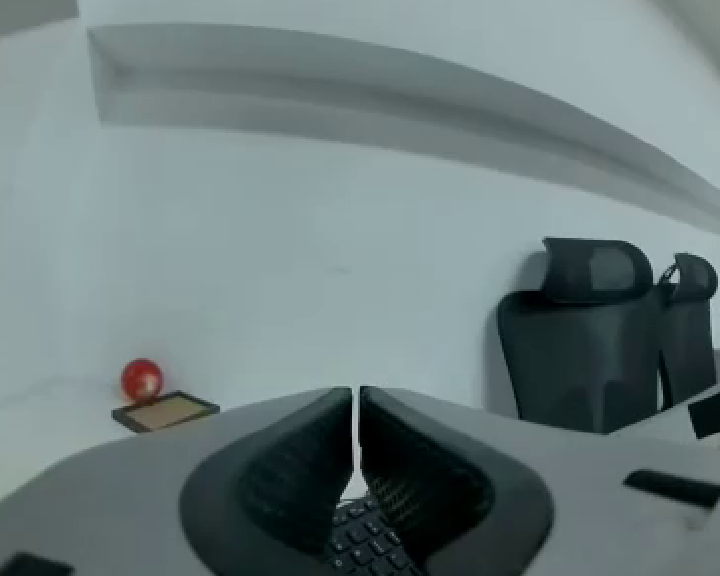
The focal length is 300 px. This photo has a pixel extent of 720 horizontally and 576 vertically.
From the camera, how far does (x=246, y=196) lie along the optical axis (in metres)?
0.574

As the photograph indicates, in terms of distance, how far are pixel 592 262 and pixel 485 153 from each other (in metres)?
0.398

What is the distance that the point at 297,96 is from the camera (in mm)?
589

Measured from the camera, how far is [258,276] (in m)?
0.575

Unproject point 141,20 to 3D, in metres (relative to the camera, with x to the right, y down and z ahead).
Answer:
(-0.466, -0.541, 0.386)

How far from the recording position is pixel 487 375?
697 millimetres

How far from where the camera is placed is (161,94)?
529 millimetres

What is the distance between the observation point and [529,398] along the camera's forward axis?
2.129 ft

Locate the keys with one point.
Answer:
[374,571]

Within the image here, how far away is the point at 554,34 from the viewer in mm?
601

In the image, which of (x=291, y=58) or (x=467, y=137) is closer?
(x=291, y=58)

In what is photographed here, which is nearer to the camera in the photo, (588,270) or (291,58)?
(291,58)

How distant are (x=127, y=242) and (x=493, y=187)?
0.861 meters

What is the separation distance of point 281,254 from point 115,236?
1.160ft

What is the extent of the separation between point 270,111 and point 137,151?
0.314 metres

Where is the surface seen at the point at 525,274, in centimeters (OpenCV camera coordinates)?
(42.8, -2.7, 72.1)

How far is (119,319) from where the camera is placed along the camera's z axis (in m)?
0.501
